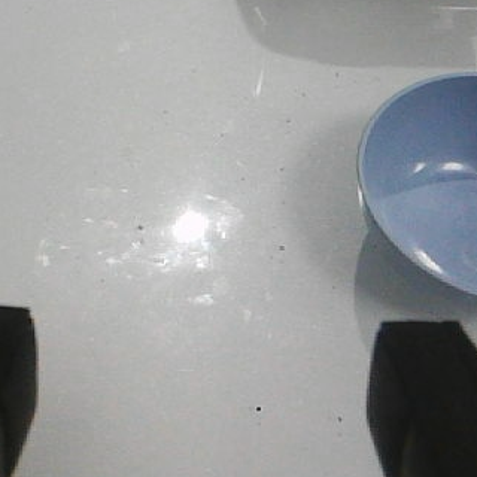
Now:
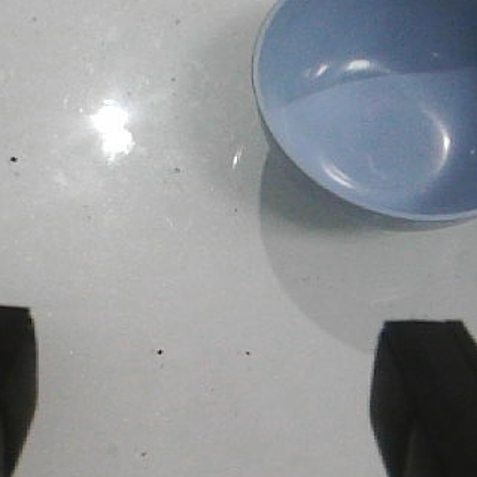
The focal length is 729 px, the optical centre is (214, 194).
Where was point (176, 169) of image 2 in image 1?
[280, 247]
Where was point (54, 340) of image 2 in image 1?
[164, 389]
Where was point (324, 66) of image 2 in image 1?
[421, 165]
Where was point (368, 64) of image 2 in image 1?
[462, 167]
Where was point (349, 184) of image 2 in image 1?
[442, 270]
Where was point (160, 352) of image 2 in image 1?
[258, 410]
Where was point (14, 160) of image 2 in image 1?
[139, 228]
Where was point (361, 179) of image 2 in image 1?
[454, 268]
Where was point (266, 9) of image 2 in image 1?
[367, 114]
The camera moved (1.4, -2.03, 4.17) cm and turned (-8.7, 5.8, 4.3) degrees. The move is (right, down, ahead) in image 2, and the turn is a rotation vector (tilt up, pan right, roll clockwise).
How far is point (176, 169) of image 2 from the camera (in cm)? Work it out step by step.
Match in image 1: (280, 247)
Lens distortion: small
With the camera's turn undone = (280, 247) rotated by (8.7, -5.8, -4.3) degrees = (206, 134)
Shift in y = 134 - 169 = -35 px
Pixels from centre = 134 - 194 = -60 px
Depth = (focal length · move down - pixels from centre · move ahead) / shift = (729 · (-2.03) - (-60) · 4.17) / (-35) = (-1479.87 - (-250.2)) / (-35) = -1229.67 / (-35) = 35.1 cm
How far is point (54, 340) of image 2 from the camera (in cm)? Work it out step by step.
Match in image 1: (164, 389)
Lens distortion: small
With the camera's turn undone = (164, 389) rotated by (8.7, -5.8, -4.3) degrees = (102, 282)
Shift in y = 282 - 340 = -58 px
Pixels from centre = 282 - 194 = 88 px
Depth = (focal length · move down - pixels from centre · move ahead) / shift = (729 · (-2.03) - 88 · 4.17) / (-58) = (-1479.87 - 366.96) / (-58) = -1846.83 / (-58) = 31.8 cm
